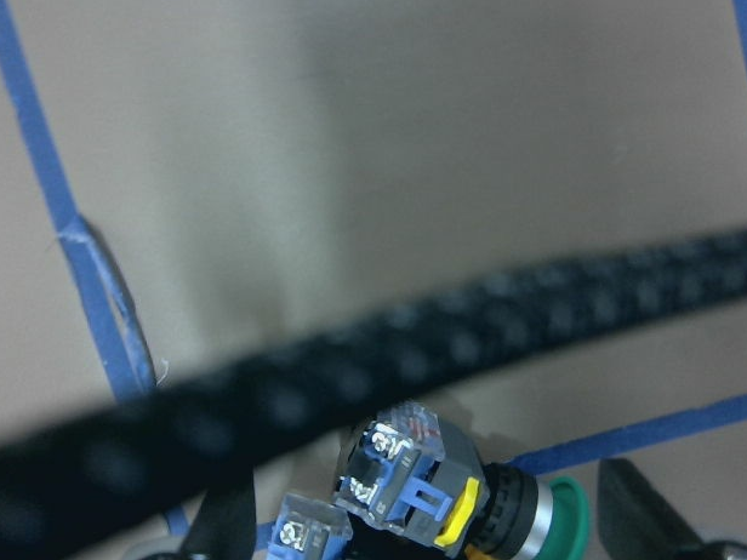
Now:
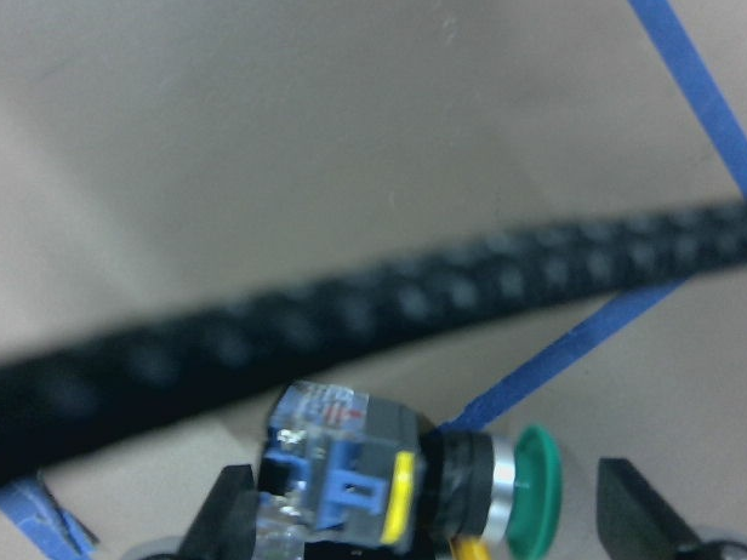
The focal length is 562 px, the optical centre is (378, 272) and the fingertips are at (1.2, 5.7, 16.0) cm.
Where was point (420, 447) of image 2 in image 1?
[485, 477]
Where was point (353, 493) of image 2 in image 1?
[422, 499]
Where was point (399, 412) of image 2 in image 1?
[467, 440]
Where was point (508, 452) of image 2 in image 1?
[549, 498]
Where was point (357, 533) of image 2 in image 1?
[414, 531]
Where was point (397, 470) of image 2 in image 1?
[465, 492]
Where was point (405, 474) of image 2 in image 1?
[471, 496]
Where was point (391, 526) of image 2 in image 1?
[446, 533]
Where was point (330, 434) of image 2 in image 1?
[419, 449]
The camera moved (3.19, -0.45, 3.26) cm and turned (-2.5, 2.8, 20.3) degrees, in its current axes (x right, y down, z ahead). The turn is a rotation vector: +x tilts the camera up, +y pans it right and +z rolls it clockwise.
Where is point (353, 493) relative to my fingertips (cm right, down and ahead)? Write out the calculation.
Match in image 1: (422, 499)
Lens distortion: small
Corrected for the turn = (422, 499) rotated by (2.5, -2.8, -20.3) degrees = (465, 446)
Parallax in x = 465 - 353 = 112 px
Pixels from centre = 465 - 378 = 87 px
Depth = (focal length * move right - pixels from centre * move ahead) / parallax = (562 * 3.19 - 87 * 3.26) / 112 = (1792.78 - 283.62) / 112 = 1509.16 / 112 = 13.5 cm
Right of the camera = (x - centre x) * depth / focal length = (353 - 378) * 13.5 / 562 = -0.6 cm
Down from the camera = (y - centre y) * depth / focal length = (493 - 272) * 13.5 / 562 = 5.3 cm
From the fingertips = (right, down, depth) - fingertips = (-0.6, 5.3, 13.5) - (1.2, 5.7, 16.0) = (-1.8, -0.4, -2.5) cm
Is that point where the fingertips would close? yes
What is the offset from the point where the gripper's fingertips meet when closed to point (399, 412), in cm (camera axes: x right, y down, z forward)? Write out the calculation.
Match in image 1: (467, 440)
Lens distortion: small
Corrected for the turn = (467, 440) rotated by (2.5, -2.8, -20.3) degrees = (486, 377)
Parallax in x = 486 - 399 = 87 px
Pixels from centre = 486 - 378 = 108 px
Depth = (focal length * move right - pixels from centre * move ahead) / parallax = (562 * 3.19 - 108 * 3.26) / 87 = (1792.78 - 352.08) / 87 = 1440.7 / 87 = 16.6 cm
Right of the camera = (x - centre x) * depth / focal length = (399 - 378) * 16.6 / 562 = 0.6 cm
Down from the camera = (y - centre y) * depth / focal length = (412 - 272) * 16.6 / 562 = 4.1 cm
From the fingertips = (right, down, depth) - fingertips = (0.6, 4.1, 16.6) - (1.2, 5.7, 16.0) = (-0.6, -1.6, 0.6) cm
Is that point where the fingertips would close? maybe
